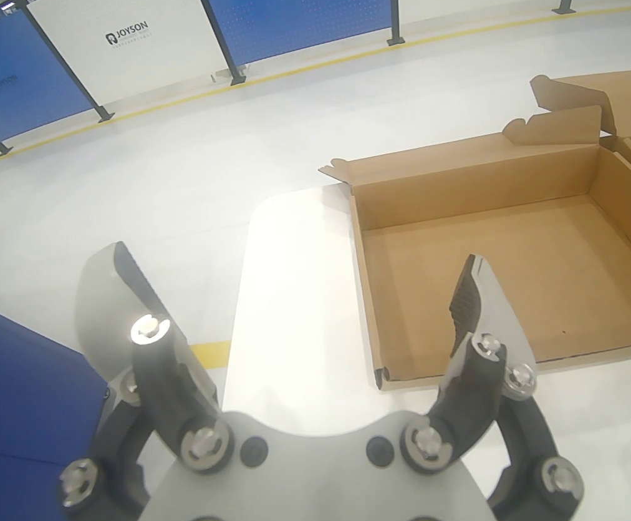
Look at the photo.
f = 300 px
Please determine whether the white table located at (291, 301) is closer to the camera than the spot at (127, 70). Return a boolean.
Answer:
true
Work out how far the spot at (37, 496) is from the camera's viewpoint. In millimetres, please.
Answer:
845 millimetres
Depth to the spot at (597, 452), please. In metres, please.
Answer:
0.224 metres
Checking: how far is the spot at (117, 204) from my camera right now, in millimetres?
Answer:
2026 millimetres
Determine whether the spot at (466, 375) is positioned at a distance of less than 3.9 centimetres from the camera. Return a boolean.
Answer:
false
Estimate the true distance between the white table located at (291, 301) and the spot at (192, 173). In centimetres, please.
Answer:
196.7 centimetres
